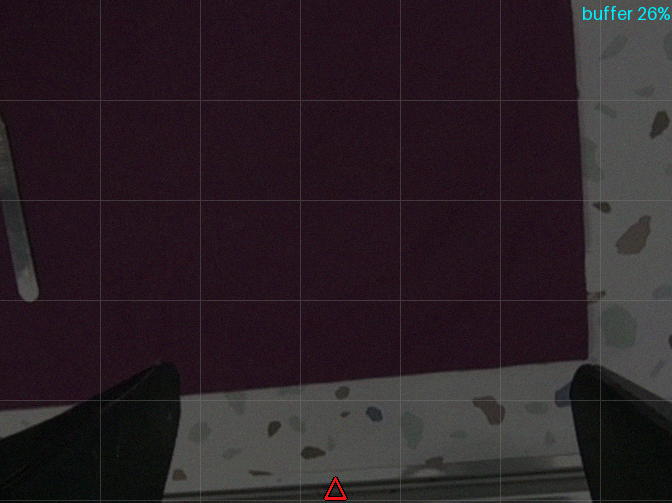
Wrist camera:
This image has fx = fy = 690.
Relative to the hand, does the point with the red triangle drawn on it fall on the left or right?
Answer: Left
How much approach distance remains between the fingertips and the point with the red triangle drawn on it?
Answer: ~3.2 in
